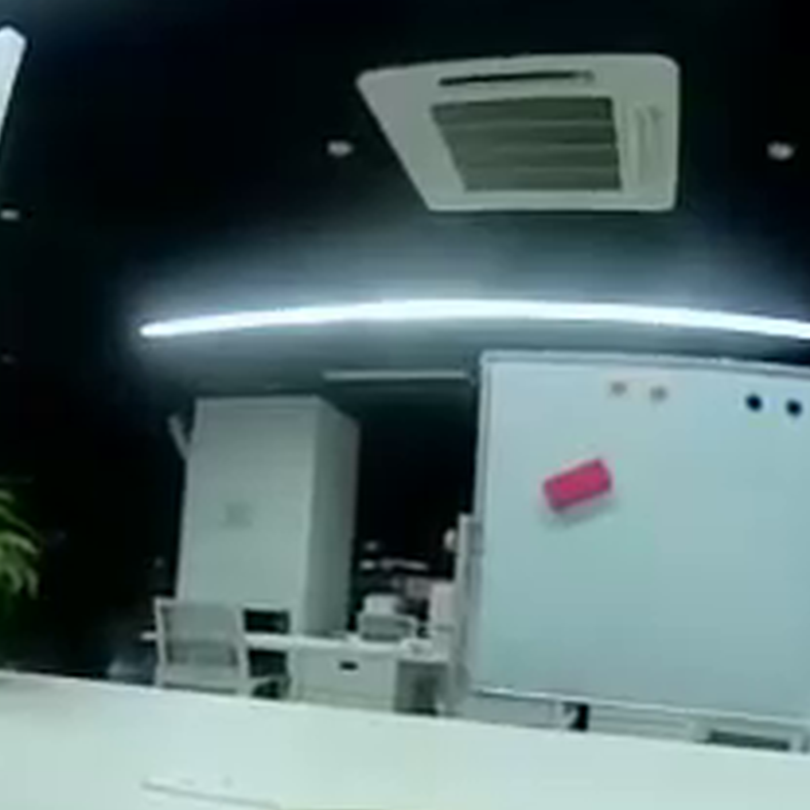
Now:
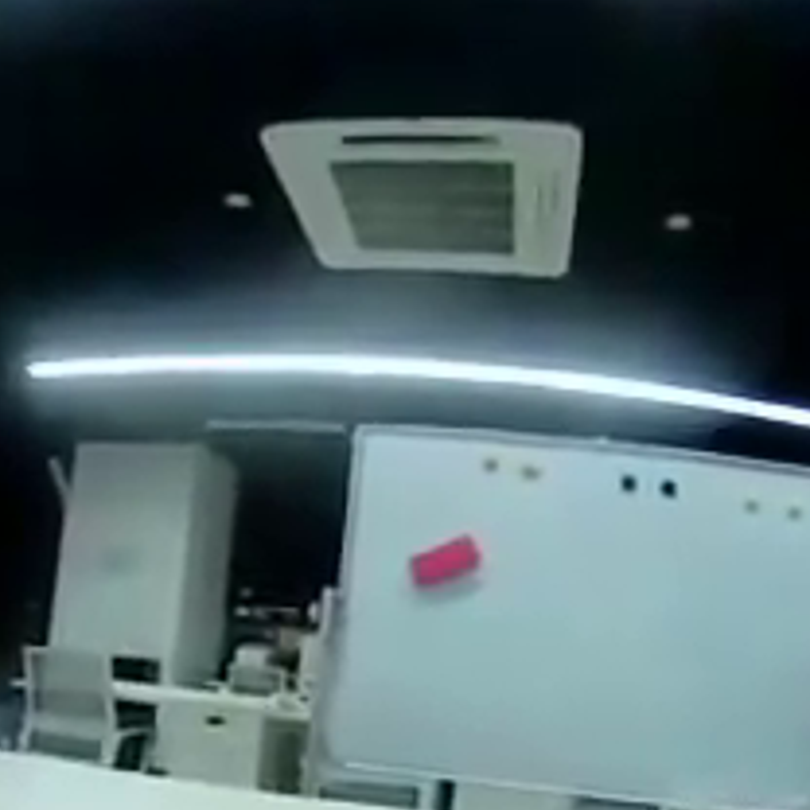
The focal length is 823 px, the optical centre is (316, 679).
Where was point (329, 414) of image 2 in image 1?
[446, 361]
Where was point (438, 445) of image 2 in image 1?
[565, 370]
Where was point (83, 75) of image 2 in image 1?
[171, 36]
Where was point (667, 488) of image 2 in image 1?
[792, 407]
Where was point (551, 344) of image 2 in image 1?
[665, 279]
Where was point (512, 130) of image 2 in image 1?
[606, 64]
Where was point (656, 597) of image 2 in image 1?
[787, 515]
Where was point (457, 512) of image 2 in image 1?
[587, 435]
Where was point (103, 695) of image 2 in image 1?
[235, 644]
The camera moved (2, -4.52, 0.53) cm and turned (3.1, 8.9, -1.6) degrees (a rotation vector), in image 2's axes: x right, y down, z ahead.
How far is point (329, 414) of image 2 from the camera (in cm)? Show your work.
In image 1: (446, 361)
Lens distortion: too large to triangulate
Estimated depth ≈ 542.9 cm
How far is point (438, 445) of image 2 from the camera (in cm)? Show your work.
In image 1: (565, 370)
Lens distortion: too large to triangulate
Estimated depth ≈ 136.4 cm
